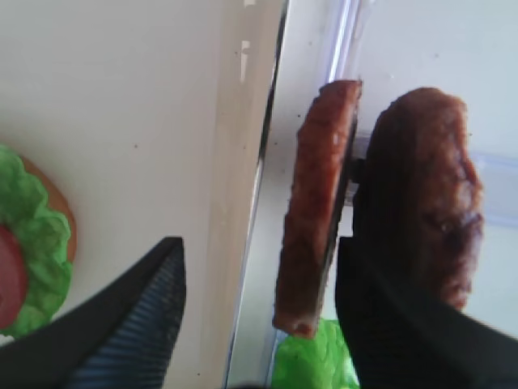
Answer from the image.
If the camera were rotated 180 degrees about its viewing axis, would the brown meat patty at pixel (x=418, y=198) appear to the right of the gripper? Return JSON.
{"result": "no"}
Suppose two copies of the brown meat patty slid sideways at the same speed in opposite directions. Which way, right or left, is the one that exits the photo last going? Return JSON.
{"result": "left"}
